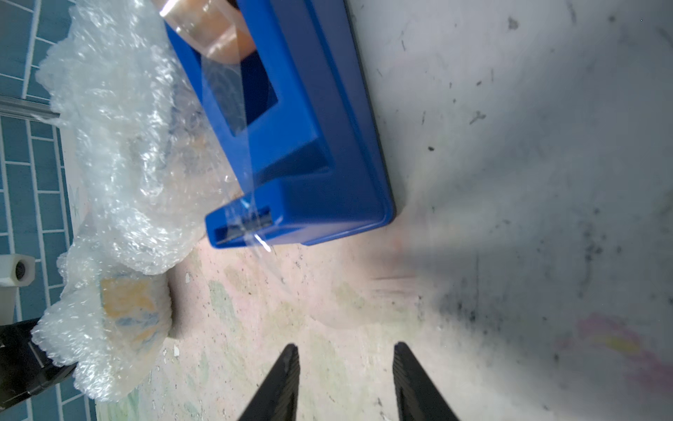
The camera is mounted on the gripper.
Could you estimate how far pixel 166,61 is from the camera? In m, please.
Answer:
It's 0.114 m away.
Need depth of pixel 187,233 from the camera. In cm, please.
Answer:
Somewhere near 14.9 cm.
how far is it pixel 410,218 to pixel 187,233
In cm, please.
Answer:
Just about 13.5 cm.
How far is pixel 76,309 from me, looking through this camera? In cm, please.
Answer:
Looks like 19.9 cm.
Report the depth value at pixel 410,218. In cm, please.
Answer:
11.5 cm, roughly.
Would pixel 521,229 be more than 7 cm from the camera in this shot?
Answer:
yes
